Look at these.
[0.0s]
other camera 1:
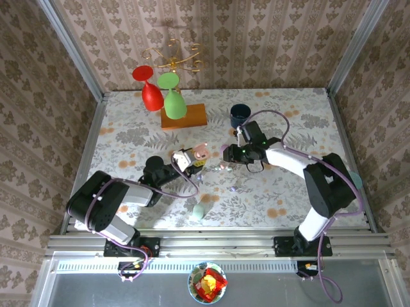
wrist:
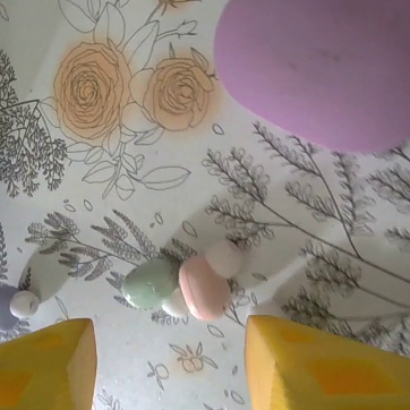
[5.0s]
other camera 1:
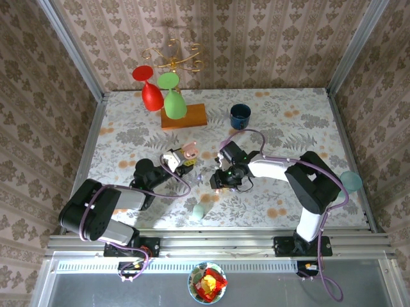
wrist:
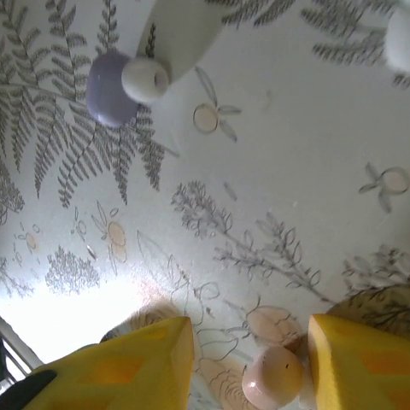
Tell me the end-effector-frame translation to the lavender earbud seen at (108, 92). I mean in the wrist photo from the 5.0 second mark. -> left 40 mm, up 61 mm, forward 28 mm
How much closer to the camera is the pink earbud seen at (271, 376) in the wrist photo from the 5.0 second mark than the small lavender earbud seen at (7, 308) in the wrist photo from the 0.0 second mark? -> 108 mm
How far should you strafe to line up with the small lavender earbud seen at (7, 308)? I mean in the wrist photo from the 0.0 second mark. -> left 71 mm
